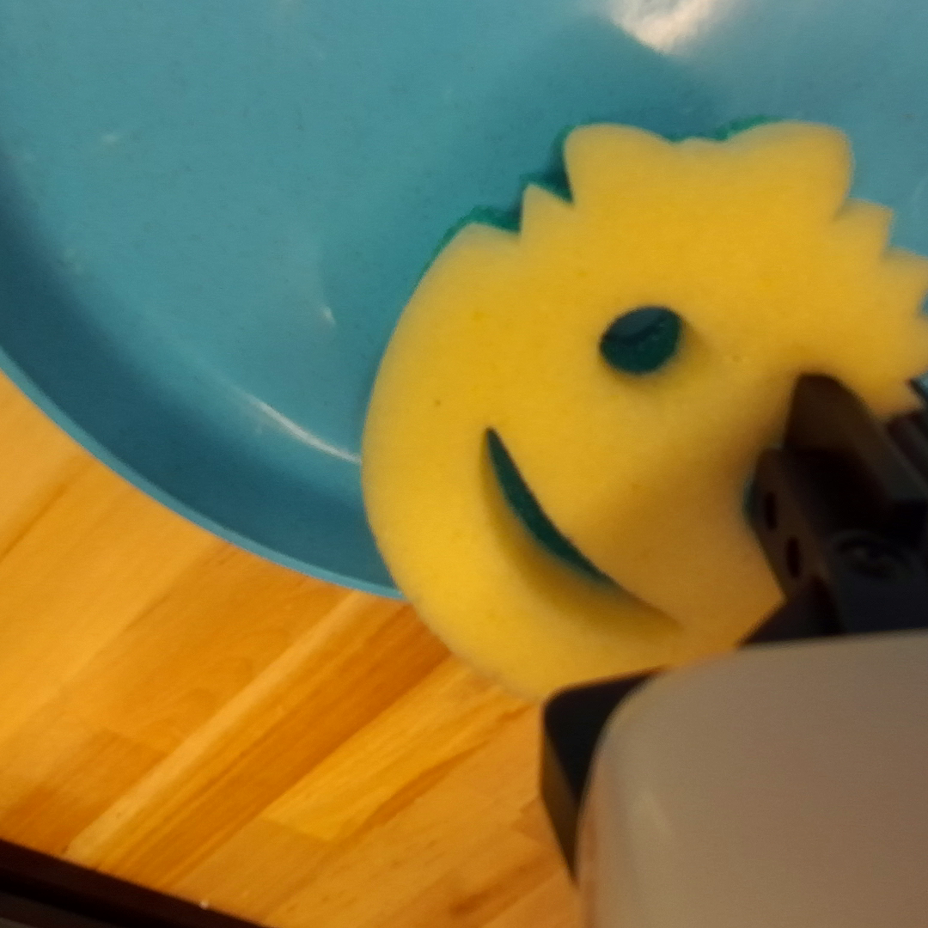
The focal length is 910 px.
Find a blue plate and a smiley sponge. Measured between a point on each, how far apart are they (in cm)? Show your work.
Blue plate: at (175, 175), depth ≈ 15.5 cm
Smiley sponge: at (576, 295), depth ≈ 14.0 cm
Offset in the image plane ≈ 7.0 cm
Depth offset = 15.5 - 14.0 = 1.5 cm
Total distance = √(offset in the image plane² + depth offset²) = √(7.0² + 1.5²) = 7.2 cm
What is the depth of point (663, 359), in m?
0.155
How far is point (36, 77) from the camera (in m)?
0.142
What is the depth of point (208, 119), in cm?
15.1
